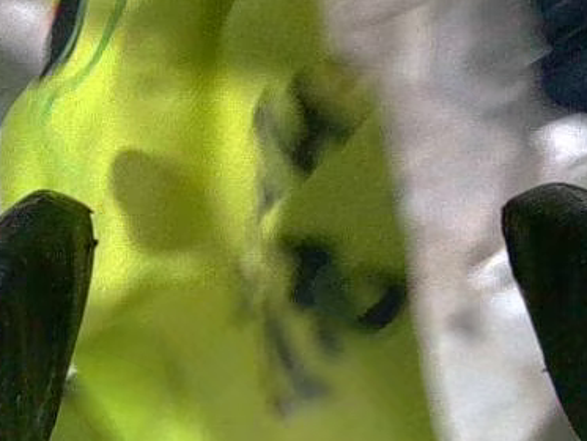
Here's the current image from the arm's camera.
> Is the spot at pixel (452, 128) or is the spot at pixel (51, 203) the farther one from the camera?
The spot at pixel (452, 128)
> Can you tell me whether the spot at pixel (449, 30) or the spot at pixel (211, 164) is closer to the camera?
The spot at pixel (211, 164)
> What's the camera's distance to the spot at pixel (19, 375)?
72 mm
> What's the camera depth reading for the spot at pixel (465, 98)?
929 mm
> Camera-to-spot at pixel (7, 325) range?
68 mm
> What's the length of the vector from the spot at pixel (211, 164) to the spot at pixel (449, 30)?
916 mm
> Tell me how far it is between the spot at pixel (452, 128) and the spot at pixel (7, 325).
896 mm
